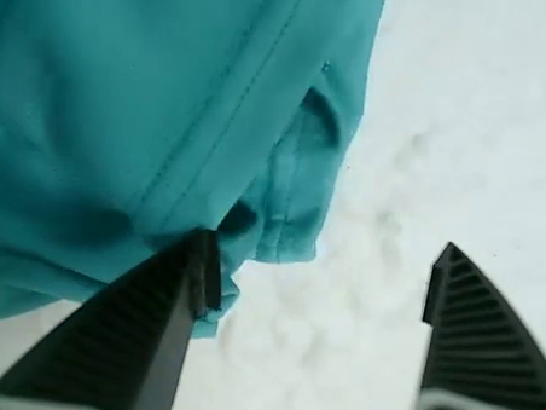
does point (532, 311) exceed 7.8 cm in distance from the camera
Options: No | Yes
Answer: Yes
Which one is less deep in the scene, point (325, 120) or point (371, 385)?
Options: point (325, 120) | point (371, 385)
Answer: point (325, 120)
i need the depth for point (359, 201)
Options: 10.7 cm | 6.6 cm | 27.9 cm | 17.3 cm
Answer: 17.3 cm
